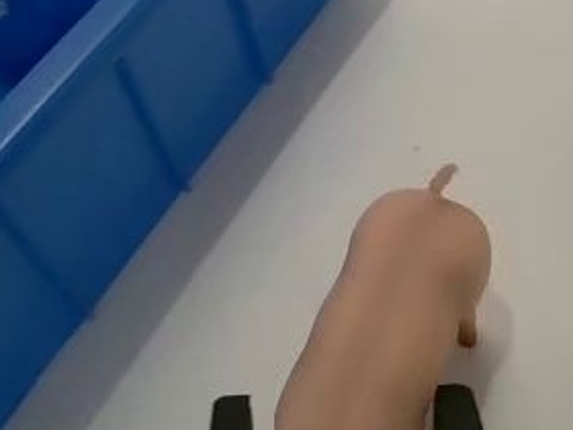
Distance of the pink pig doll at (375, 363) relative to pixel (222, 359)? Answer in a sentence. The segment joining pixel (222, 359) and the pink pig doll at (375, 363) has a length of 6.5cm.
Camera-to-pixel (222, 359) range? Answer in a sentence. The camera is separated from pixel (222, 359) by 21.0cm.
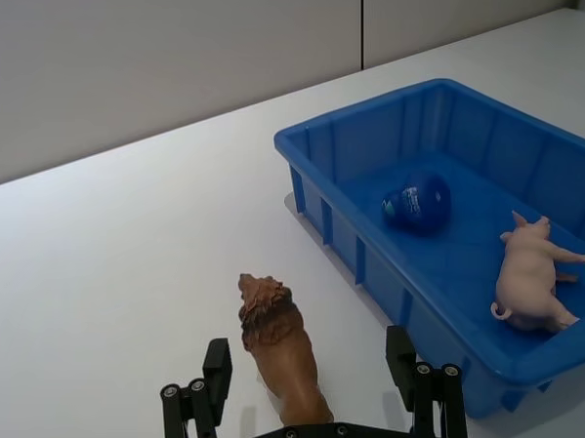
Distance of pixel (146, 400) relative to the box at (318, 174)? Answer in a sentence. The segment joining the box at (318, 174) and pixel (146, 400) has a length of 17.7cm.
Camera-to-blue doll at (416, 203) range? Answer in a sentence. The camera is separated from the blue doll at (416, 203) by 28.0cm.
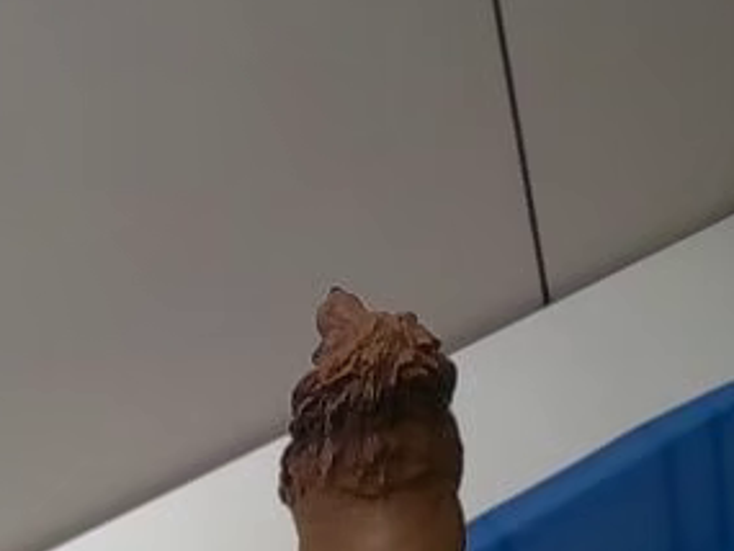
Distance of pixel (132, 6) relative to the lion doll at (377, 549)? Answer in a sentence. The segment joining the lion doll at (377, 549) and pixel (132, 6) has a length of 35.1cm.
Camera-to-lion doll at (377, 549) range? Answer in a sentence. The camera is separated from the lion doll at (377, 549) by 17.3cm.
